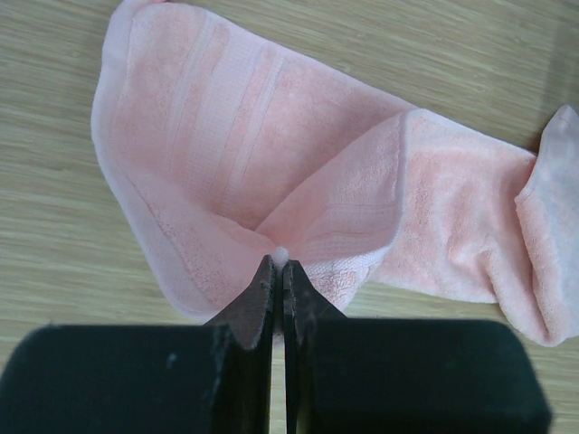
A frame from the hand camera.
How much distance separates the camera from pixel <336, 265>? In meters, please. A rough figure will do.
About 0.17 meters.
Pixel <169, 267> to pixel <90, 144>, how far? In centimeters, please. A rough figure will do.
About 15 centimeters.
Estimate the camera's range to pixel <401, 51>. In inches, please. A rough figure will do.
About 13 inches.
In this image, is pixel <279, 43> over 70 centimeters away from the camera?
No.
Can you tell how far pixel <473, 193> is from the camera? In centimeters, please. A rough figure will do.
About 35 centimeters.
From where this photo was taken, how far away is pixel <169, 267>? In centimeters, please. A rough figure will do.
About 20 centimeters.
